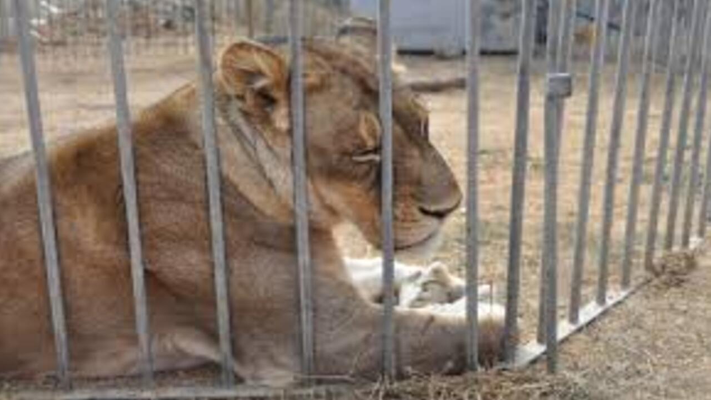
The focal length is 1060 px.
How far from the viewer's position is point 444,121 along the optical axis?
25.3 ft

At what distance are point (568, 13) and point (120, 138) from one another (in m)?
1.28

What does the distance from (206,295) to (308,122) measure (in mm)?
536

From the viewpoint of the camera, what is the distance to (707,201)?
4425mm

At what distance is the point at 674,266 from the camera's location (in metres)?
3.90

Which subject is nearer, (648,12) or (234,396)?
(234,396)

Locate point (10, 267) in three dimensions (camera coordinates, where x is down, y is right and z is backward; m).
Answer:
(0.17, -0.88, -2.72)

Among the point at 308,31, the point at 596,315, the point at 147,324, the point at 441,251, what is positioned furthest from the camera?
the point at 308,31

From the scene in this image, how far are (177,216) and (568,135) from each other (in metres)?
4.81

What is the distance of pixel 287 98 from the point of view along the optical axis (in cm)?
262

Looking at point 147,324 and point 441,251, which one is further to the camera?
point 441,251

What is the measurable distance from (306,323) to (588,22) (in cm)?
665

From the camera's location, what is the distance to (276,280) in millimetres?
2742

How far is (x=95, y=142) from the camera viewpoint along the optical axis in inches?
109

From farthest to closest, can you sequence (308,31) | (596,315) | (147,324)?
(308,31), (596,315), (147,324)

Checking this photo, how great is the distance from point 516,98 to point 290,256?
73 centimetres

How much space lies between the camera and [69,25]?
12181 millimetres

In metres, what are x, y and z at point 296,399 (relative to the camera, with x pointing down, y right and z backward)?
(0.53, -0.16, -2.82)

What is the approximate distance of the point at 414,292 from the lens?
3.55m

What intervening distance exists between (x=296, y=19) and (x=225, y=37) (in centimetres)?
677

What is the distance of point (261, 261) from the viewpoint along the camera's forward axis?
2748 millimetres

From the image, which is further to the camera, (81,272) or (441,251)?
(441,251)

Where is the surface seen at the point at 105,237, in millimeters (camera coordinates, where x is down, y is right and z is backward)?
(96, -643, -2727)
